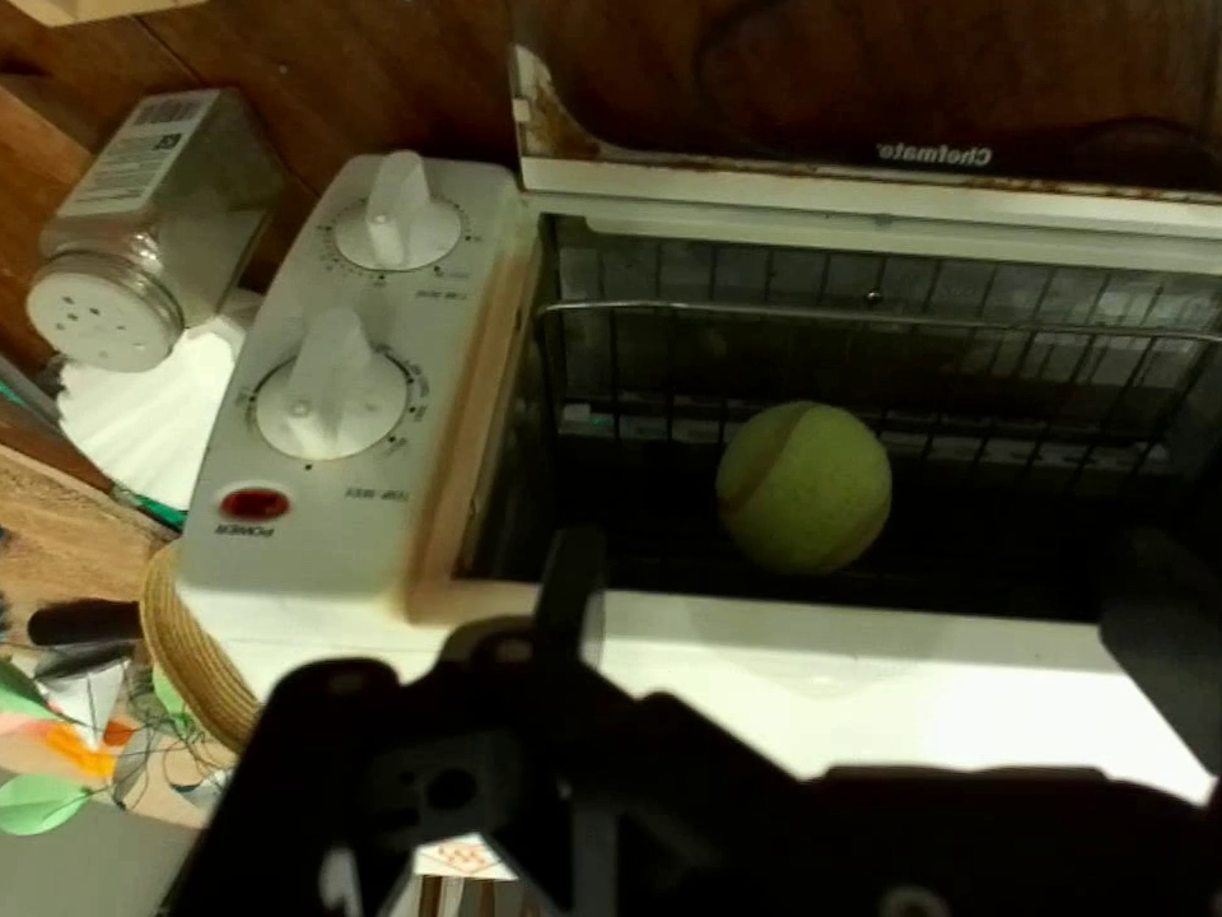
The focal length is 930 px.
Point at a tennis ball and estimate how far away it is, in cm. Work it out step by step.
Pixel: (801, 482)
Endpoints: (742, 550), (865, 426)
Size in the image = √((865 − 742)² + (550 − 426)²) = 175 px
Real size ≈ 6.2 cm
Depth = focal length × real size / size in the image = 930 × 6.2 / 175 = 32.9 cm
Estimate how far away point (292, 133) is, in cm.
34.7
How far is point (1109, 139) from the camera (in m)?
0.33
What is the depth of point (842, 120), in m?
0.33
